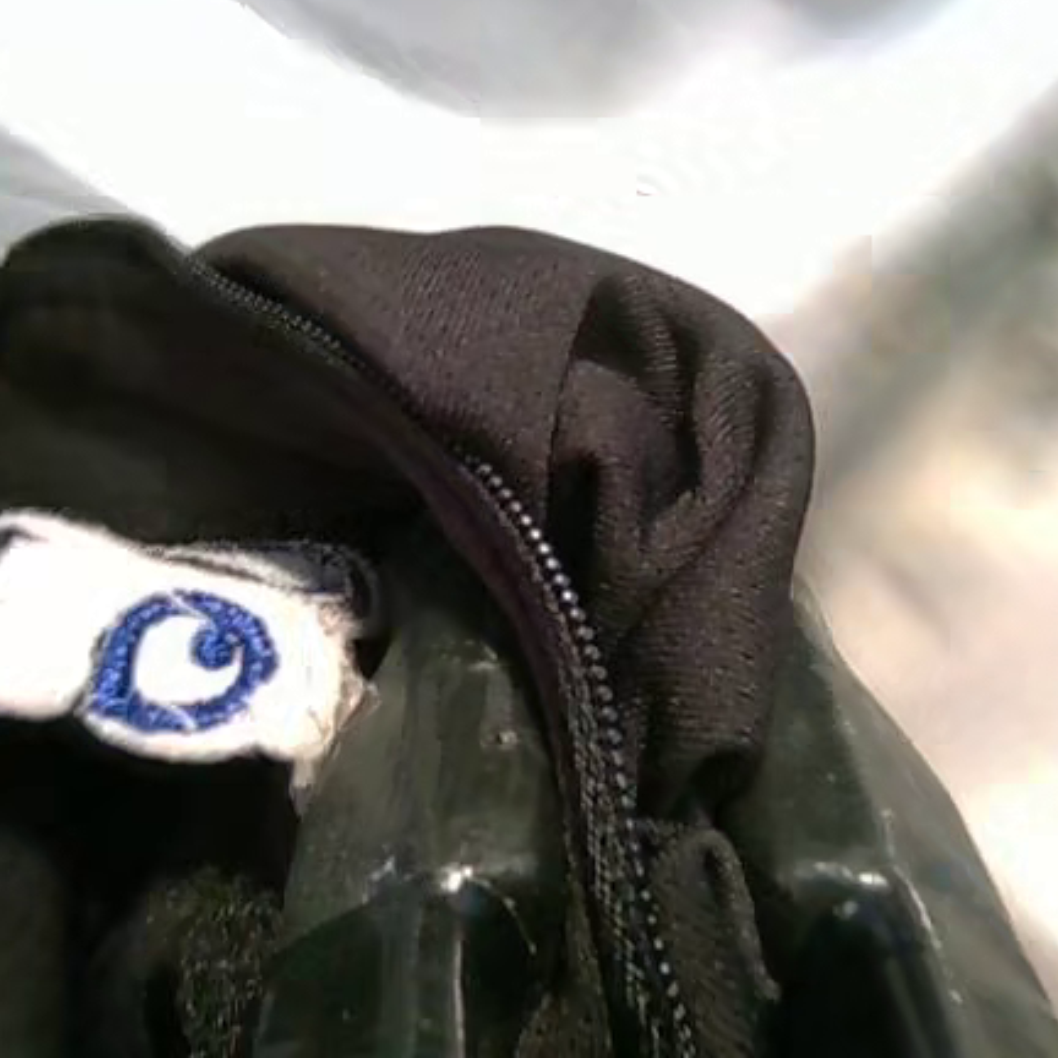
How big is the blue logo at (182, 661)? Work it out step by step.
Actual size ~ 1.3 cm
Edge pixels: (96, 657), (274, 666)
Size in the image = sqrt((274 - 96)**2 + (666 - 657)**2) = 178 px
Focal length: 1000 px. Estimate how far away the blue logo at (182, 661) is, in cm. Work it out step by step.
Depth = focal length * actual size / size in the image = 1000 * 1.3 / 178 = 7.3 cm
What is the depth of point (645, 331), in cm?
8.1
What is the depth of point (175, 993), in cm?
7.4
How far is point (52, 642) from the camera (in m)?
0.07
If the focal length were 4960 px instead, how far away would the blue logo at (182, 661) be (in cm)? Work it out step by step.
Depth = focal length * actual size / size in the image = 4960 * 1.3 / 178 = 36.2 cm
